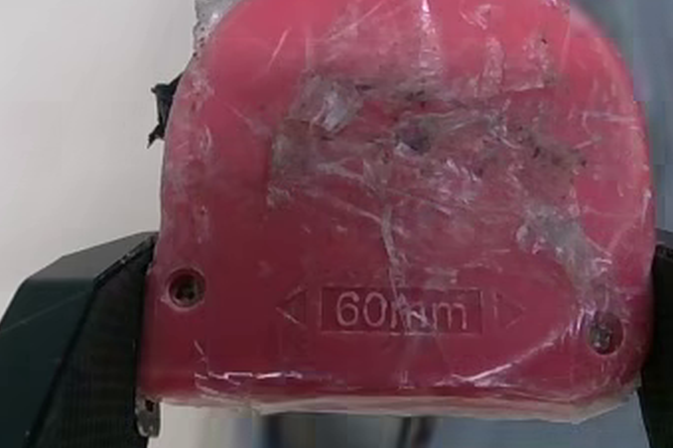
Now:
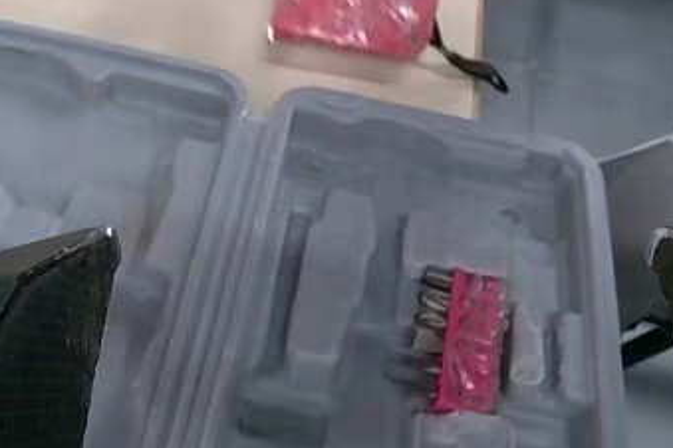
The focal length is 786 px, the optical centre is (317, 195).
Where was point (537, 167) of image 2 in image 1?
out of view
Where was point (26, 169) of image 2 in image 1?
hidden
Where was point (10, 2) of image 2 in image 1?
out of view
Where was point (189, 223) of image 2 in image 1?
[632, 67]
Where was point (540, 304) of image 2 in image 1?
out of view
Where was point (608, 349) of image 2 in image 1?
out of view
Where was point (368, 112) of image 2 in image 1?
out of view
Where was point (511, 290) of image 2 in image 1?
out of view
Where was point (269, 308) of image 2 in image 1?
out of view
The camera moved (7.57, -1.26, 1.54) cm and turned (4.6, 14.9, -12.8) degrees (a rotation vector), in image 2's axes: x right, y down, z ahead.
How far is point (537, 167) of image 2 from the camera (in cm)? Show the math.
Same point in image 1: out of view, so can't triangulate
Depth ≈ 27.9 cm
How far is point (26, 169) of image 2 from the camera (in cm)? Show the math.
Same point in image 1: hidden, so can't triangulate
Depth ≈ 25.8 cm
